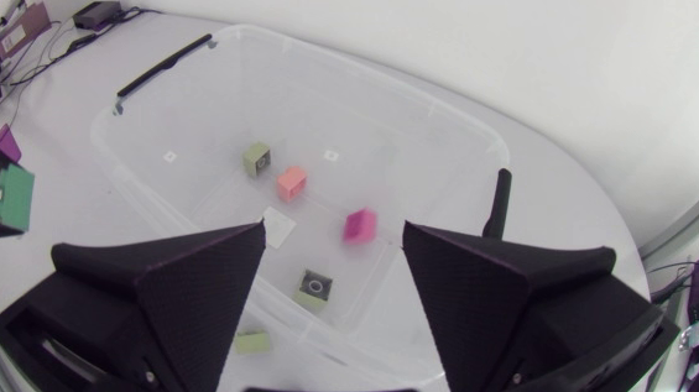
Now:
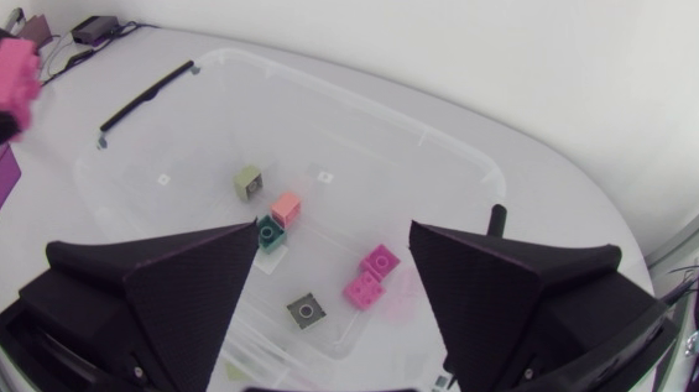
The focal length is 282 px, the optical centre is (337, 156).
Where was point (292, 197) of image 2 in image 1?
[299, 171]
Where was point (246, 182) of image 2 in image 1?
[255, 158]
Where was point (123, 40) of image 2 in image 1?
[126, 25]
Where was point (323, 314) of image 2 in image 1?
[331, 290]
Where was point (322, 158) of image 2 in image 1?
[333, 132]
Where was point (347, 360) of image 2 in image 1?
[354, 334]
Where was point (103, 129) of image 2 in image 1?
[120, 94]
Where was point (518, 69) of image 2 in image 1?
[517, 60]
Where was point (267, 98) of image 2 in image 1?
[282, 73]
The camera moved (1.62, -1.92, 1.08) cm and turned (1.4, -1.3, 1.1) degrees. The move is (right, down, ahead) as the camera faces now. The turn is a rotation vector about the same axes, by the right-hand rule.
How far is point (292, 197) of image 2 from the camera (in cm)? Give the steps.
In image 1: (299, 171)
Lens distortion: small
Corrected for the turn = (299, 171) rotated by (-1.4, 1.3, -1.1) degrees = (306, 179)
Parallax in y = 179 - 197 = -18 px
Pixels from centre = 179 - 156 = 23 px
Depth = (focal length * move down - pixels from centre * move ahead) / parallax = (282 * (-1.92) - 23 * 1.08) / (-18) = (-541.44 - 24.84) / (-18) = -566.28 / (-18) = 31.5 cm
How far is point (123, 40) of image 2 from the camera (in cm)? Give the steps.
In image 1: (126, 25)
Lens distortion: too large to triangulate
Depth by eye: about 61.1 cm
